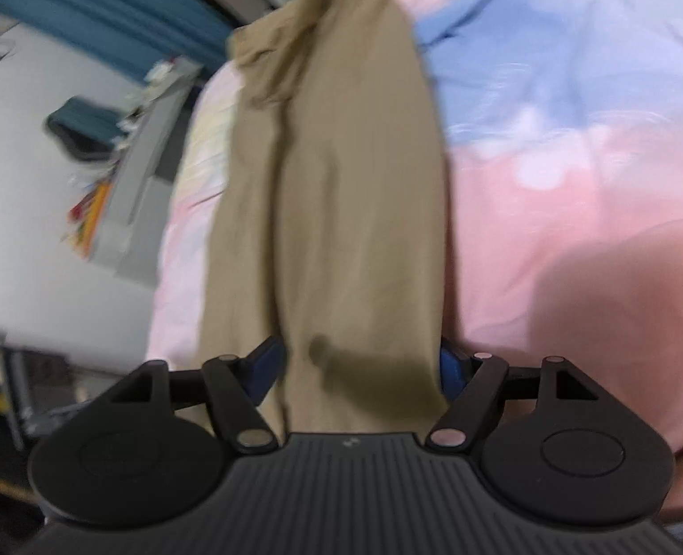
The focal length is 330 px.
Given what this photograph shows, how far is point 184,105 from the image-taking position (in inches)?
66.94

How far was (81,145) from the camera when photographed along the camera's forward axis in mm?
1216

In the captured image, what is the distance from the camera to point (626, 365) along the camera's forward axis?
0.089 metres

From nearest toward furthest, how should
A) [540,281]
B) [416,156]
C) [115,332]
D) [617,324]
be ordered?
1. [617,324]
2. [540,281]
3. [416,156]
4. [115,332]

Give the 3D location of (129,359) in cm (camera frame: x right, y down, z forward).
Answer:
(-100.1, 39.4, 128.2)

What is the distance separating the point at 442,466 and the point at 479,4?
29.4 centimetres

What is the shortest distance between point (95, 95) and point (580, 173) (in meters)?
2.214

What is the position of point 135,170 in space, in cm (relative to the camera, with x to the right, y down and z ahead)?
(-89.0, -44.8, 115.7)

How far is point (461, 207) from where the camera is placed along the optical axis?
15.6cm

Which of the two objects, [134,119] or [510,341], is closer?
[510,341]

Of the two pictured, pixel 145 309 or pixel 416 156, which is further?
pixel 145 309

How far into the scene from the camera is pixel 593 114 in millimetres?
118

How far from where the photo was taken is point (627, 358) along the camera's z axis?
8.9 centimetres

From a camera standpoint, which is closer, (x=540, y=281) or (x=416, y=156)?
(x=540, y=281)

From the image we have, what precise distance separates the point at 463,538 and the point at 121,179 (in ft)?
4.878

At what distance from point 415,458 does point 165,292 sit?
0.483 metres

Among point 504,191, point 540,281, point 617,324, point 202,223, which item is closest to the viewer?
point 617,324

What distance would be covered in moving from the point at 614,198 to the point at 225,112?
551 mm

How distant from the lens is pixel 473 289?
0.144 meters

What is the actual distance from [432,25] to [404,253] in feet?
0.676

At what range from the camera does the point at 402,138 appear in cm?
18.2

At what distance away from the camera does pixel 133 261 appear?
117.1 centimetres

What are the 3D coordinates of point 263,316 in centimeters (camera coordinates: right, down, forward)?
(-4.9, 2.5, 20.4)
